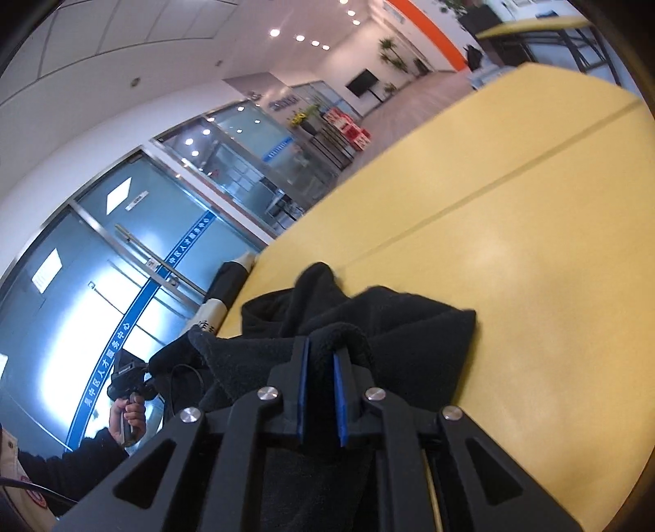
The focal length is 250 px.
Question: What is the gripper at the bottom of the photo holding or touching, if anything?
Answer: The gripper is touching a piece of black cloth.

Question: Give the depth of the table at 532,245 relative to the camera. Tell me briefly.
Answer: Its depth is about 5.5 inches.

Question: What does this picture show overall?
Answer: A gripper reaches toward a dark cloth at the edge of a yellow table in a bright office-like space with glass walls and doors, while a person's hand holds another device at the left.

